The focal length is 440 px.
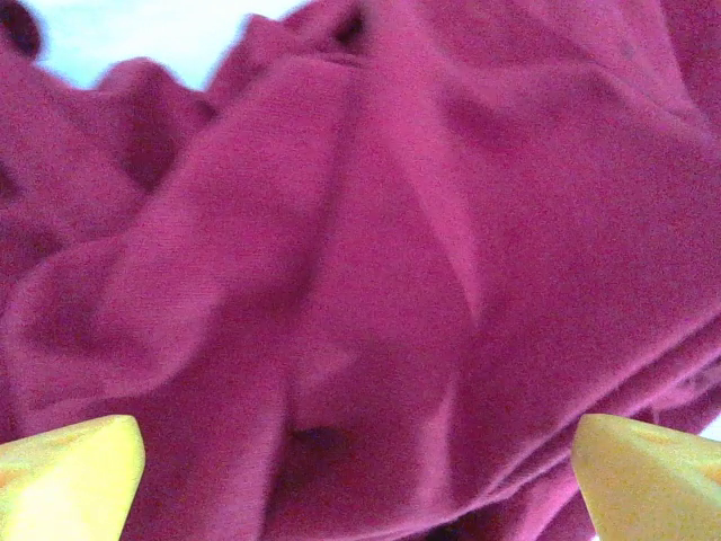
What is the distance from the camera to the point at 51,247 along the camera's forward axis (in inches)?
5.40

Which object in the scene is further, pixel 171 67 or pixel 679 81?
pixel 679 81

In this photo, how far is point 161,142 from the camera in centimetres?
13.9

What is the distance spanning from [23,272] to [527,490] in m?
0.183

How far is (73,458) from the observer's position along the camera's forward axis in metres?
0.072

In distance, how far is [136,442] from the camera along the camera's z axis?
93mm

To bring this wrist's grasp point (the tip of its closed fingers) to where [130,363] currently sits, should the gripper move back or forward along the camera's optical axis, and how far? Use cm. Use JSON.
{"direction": "forward", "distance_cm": 3.0}

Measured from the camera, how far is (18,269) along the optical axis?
0.446 ft

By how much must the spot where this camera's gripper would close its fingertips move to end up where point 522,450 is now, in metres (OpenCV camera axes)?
(0.050, 0.019, 0.040)

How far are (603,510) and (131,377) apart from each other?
11.8 cm

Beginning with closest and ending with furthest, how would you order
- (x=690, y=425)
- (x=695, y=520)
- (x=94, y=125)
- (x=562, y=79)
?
1. (x=695, y=520)
2. (x=94, y=125)
3. (x=562, y=79)
4. (x=690, y=425)

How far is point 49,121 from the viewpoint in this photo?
5.00 inches

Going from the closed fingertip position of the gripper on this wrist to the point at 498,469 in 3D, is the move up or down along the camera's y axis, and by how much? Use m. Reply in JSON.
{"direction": "down", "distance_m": 0.025}

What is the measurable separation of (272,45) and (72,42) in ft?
0.266

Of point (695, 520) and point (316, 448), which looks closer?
point (695, 520)

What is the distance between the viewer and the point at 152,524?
0.120 m

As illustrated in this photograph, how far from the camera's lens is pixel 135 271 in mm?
123

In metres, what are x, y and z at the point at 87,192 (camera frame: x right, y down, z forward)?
(-0.080, -0.024, 0.131)

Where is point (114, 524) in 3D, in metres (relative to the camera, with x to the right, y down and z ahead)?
(-0.046, 0.048, 0.084)

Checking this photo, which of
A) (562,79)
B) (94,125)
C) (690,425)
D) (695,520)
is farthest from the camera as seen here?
(690,425)

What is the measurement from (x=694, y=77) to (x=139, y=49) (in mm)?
268

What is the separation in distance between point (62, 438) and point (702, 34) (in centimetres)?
32.3

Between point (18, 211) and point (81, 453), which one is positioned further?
point (18, 211)

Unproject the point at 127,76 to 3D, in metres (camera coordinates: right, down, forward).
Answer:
(-0.072, -0.062, 0.140)

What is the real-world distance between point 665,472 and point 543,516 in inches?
4.19

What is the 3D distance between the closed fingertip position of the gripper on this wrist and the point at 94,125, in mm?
117

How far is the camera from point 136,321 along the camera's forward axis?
0.124 metres
